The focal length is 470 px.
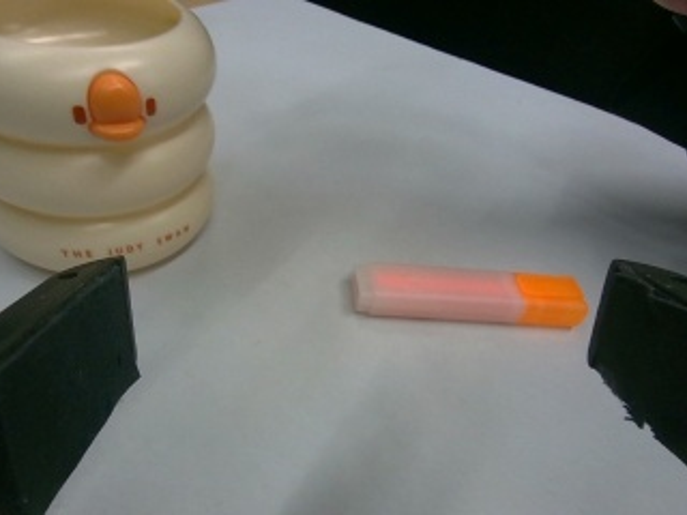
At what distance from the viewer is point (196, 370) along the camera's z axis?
0.180 m

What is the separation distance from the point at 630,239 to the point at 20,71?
33.9cm

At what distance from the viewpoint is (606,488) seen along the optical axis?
181 millimetres

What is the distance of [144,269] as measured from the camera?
211 millimetres

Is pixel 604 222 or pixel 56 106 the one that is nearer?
pixel 56 106

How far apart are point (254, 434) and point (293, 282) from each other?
7.9cm

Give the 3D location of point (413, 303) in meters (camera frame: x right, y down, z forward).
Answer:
(0.032, 0.021, 0.216)

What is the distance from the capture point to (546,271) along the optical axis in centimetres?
27.1

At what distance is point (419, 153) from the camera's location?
0.342 meters

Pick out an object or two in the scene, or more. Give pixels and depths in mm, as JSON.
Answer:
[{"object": "cup", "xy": [78, 138], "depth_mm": 151}]

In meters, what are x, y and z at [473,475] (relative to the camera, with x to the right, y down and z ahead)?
(0.048, 0.080, 0.174)

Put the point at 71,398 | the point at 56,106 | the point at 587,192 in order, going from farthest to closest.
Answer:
the point at 587,192 > the point at 56,106 > the point at 71,398

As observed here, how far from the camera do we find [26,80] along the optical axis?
13.7 centimetres

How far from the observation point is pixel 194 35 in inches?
6.87

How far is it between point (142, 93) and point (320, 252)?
0.391 feet

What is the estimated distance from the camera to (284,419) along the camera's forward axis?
17.3 centimetres

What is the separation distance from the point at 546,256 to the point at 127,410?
23.7 centimetres

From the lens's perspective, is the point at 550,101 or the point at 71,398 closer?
the point at 71,398
